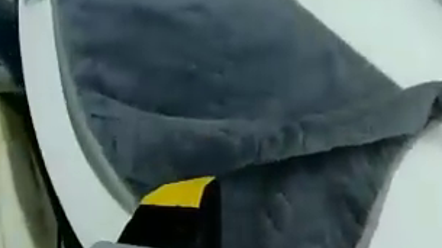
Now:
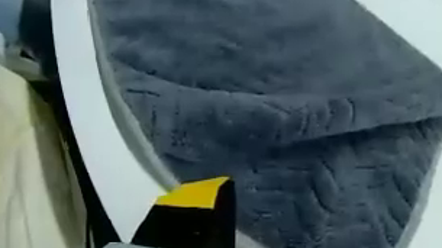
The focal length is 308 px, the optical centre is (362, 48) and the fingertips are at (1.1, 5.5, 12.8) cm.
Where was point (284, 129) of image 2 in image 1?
[238, 155]
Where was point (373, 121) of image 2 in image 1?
[324, 144]
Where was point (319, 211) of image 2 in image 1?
[273, 233]
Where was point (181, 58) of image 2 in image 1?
[143, 82]
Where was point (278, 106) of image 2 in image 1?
[233, 132]
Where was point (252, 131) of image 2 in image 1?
[207, 157]
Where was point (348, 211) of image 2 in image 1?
[301, 232]
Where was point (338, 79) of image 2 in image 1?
[294, 101]
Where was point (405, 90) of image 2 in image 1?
[358, 112]
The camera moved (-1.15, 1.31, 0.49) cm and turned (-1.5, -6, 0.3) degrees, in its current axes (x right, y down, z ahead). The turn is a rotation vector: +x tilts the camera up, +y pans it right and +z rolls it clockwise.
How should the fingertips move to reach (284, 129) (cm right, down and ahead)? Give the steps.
Same point in image 1: (238, 155)
Lens distortion: too large to triangulate
Estimated depth ≈ 17.2 cm
Right of the camera ≈ -4.6 cm
Down from the camera ≈ 4.8 cm
Offset = (right, down, depth) − fingertips = (-4.6, 4.8, 17.2) − (1.1, 5.5, 12.8) = (-5.7, -0.7, 4.4) cm
Between the fingers? no
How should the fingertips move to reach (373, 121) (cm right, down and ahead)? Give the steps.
Same point in image 1: (324, 144)
Lens distortion: too large to triangulate
Estimated depth ≈ 21.0 cm
Right of the camera = (x − centre x) × depth ÷ focal length = (373 − 362) × 21.0 ÷ 308 = 0.8 cm
Down from the camera = (y − centre y) × depth ÷ focal length = (121 − 48) × 21.0 ÷ 308 = 5.0 cm
Offset = (right, down, depth) − fingertips = (0.8, 5.0, 21.0) − (1.1, 5.5, 12.8) = (-0.3, -0.5, 8.2) cm
Between the fingers? no
